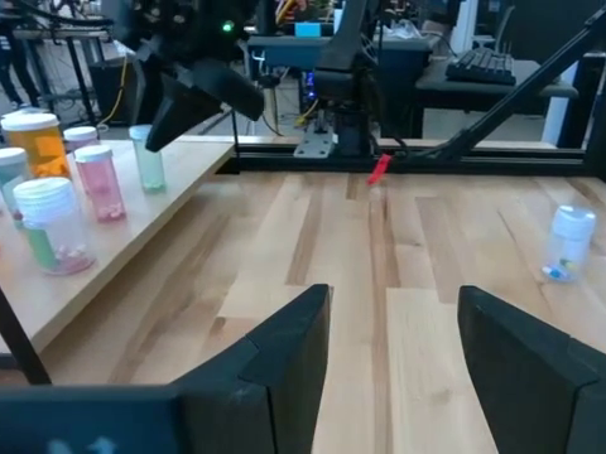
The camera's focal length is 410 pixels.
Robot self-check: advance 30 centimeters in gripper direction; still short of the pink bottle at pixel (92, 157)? No
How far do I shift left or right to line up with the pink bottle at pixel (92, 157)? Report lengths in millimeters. 229 to the left
